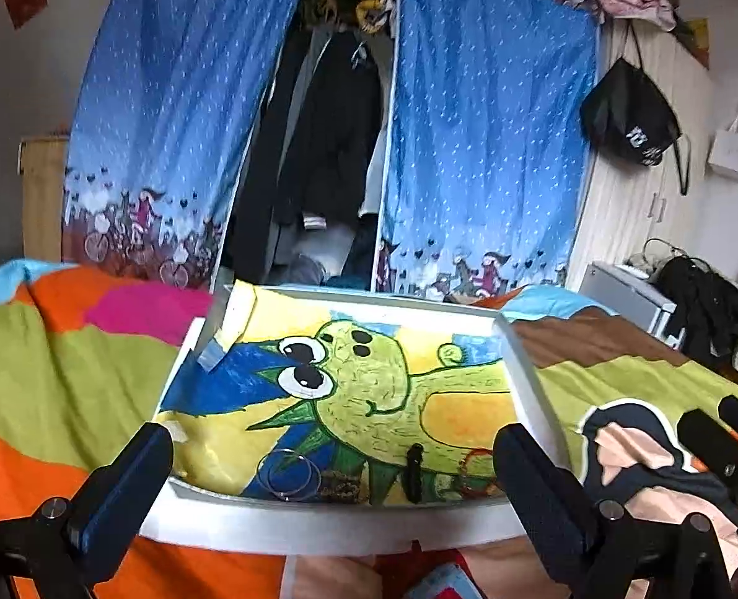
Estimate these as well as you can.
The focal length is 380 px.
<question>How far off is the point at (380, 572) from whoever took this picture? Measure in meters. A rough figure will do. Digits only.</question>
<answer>0.25</answer>
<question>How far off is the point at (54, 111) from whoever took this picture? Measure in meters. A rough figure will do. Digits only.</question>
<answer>1.50</answer>
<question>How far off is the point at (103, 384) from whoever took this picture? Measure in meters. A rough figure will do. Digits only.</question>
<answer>0.32</answer>
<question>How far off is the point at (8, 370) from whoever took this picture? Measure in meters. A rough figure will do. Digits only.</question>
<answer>0.27</answer>
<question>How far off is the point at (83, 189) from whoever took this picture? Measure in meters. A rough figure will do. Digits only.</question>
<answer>0.89</answer>
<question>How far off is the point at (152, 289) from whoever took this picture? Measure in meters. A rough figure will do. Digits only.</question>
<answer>0.54</answer>
